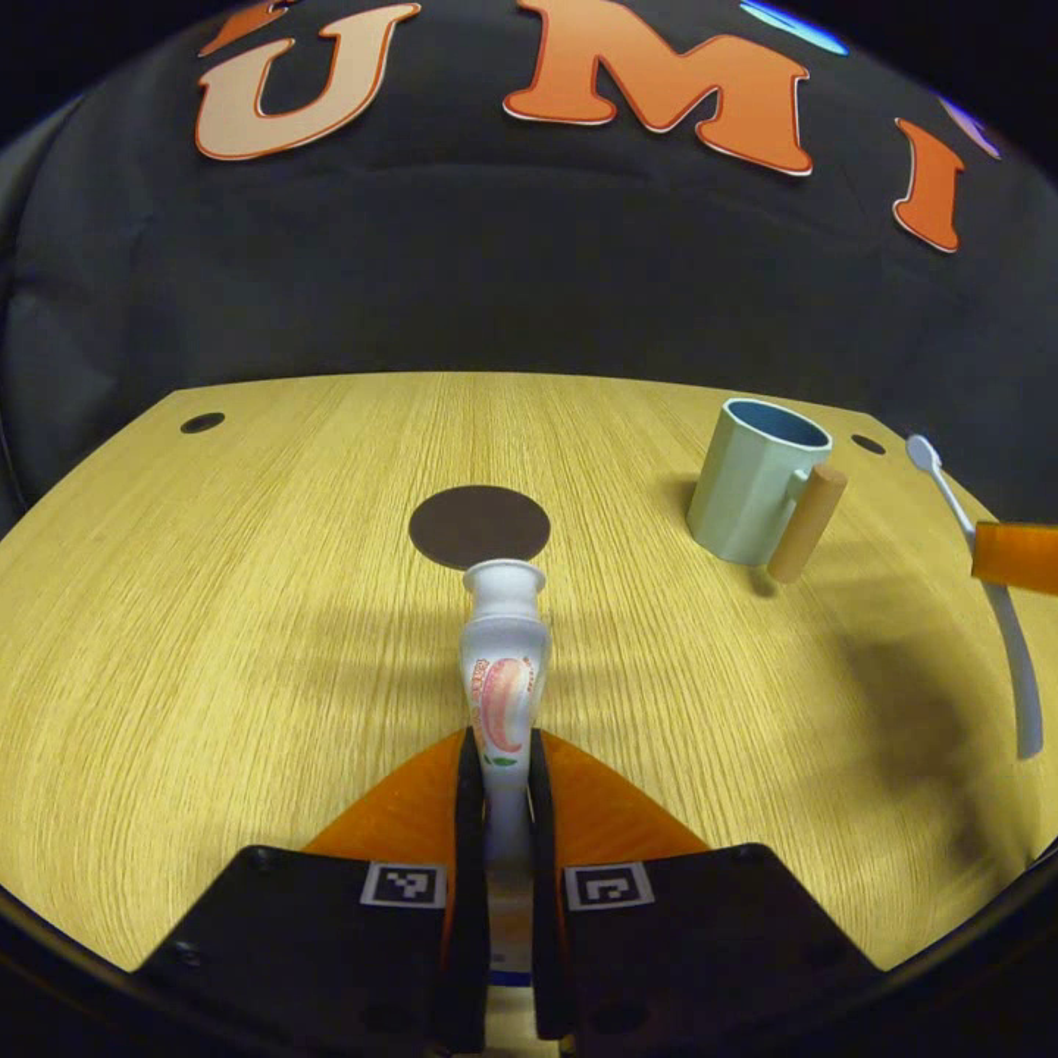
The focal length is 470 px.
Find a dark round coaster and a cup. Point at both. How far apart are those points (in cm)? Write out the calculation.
Dark round coaster: pixel (476, 523), depth ≈ 36.4 cm
Cup: pixel (763, 482), depth ≈ 27.8 cm
Offset in the image plane ≈ 19.6 cm
Depth offset = 36.4 − 27.8 = 8.6 cm
Total distance = √(offset in the image plane² + depth offset²) = √(19.6² + 8.6²) = 21.4 cm
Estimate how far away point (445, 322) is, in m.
0.55
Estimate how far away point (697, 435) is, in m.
0.52
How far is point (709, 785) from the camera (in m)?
0.20
